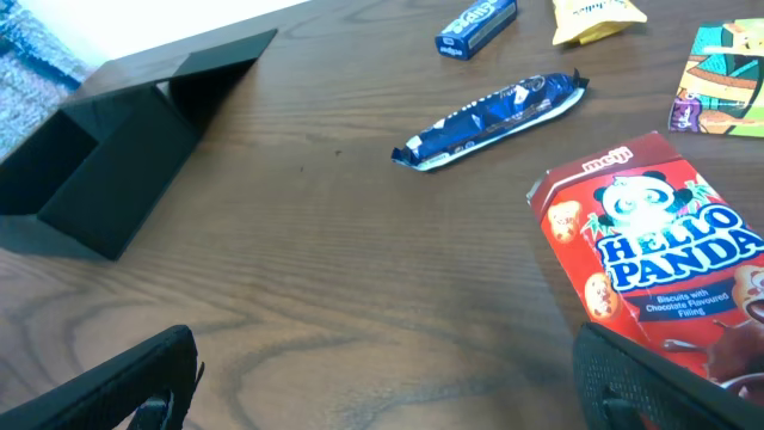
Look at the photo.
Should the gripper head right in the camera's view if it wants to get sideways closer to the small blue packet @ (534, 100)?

yes

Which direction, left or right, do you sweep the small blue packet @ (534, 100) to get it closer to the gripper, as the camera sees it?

left

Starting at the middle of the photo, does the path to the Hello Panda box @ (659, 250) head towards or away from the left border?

away from

